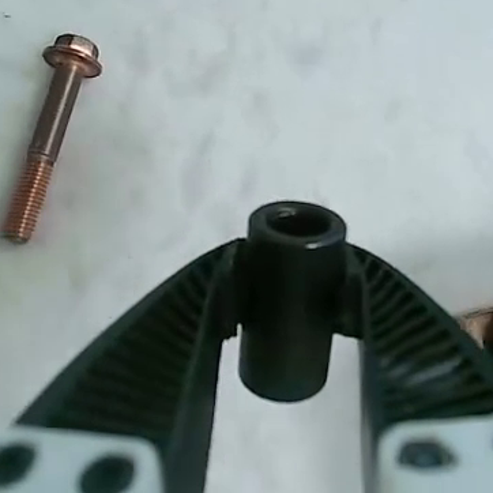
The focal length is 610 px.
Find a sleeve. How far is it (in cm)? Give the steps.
Location: (288, 309)
Edges: (294, 202), (294, 402)
Size in pixels = 402 - 202 = 200 px
Actual size ~ 4.2 cm
Distance from the camera = focal length * actual size / size in pixels = 610 * 4.2 / 200 = 12.8 cm
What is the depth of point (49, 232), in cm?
20.8
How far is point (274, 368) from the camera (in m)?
0.128
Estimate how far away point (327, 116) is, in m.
0.255
